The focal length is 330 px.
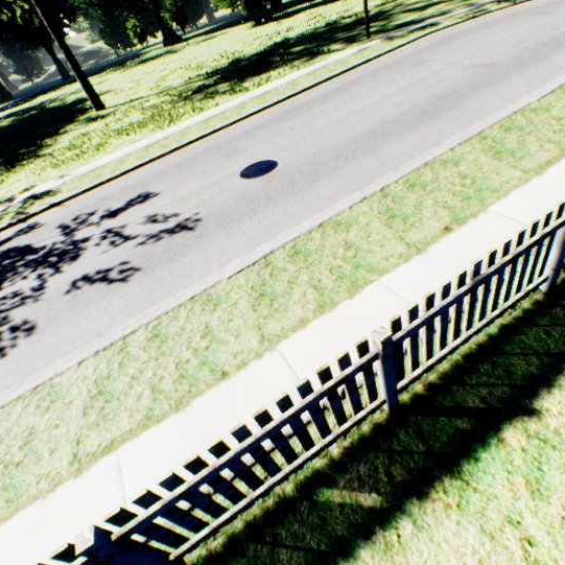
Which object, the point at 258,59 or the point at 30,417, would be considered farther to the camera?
the point at 258,59

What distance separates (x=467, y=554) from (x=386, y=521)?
625 mm

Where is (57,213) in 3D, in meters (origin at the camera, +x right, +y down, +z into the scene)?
(-7.37, -2.26, 11.40)

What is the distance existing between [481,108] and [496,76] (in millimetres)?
2249

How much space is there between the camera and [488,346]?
3702mm

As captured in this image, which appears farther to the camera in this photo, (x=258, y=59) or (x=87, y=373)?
(x=258, y=59)

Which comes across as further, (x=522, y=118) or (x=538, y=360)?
(x=522, y=118)

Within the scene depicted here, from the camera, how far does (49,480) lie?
157 inches

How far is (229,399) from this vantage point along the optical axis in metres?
4.08

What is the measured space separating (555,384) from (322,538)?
8.84 feet

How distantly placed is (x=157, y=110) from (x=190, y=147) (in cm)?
974

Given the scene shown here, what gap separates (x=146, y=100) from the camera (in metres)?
23.6

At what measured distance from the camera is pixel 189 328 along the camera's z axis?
17.1 ft

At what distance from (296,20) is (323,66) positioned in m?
26.9

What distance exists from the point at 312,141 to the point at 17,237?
9565 millimetres

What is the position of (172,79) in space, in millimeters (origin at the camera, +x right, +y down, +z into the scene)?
(-8750, -16270, 27752)

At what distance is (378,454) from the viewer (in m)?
3.22

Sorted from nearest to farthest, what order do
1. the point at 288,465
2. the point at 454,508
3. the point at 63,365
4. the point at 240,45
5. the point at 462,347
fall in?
the point at 454,508, the point at 288,465, the point at 462,347, the point at 63,365, the point at 240,45

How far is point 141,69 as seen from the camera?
143ft

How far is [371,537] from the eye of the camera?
2.77 meters

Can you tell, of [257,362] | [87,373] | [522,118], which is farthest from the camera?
[522,118]

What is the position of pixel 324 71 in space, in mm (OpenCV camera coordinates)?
(1923, -9498, 15280)

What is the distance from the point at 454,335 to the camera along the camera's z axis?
3486 mm
